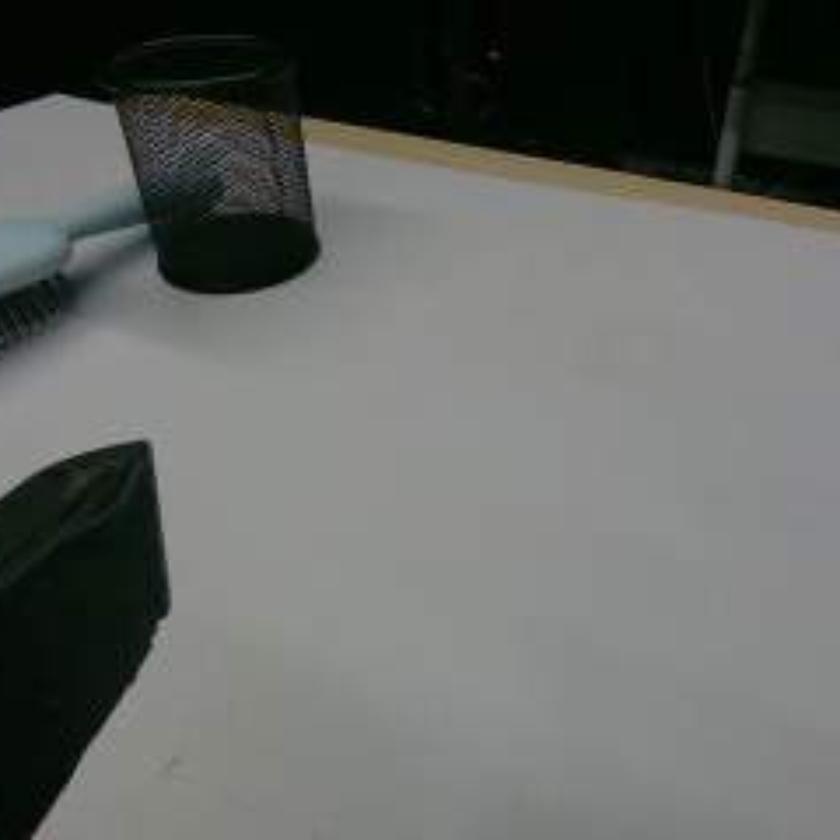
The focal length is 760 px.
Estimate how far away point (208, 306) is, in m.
0.361
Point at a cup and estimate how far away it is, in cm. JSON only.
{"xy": [201, 89], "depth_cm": 30.9}
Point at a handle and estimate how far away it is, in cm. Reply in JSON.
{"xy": [113, 211], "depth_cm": 38.8}
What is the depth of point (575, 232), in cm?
41.4
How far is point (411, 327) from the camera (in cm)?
34.3
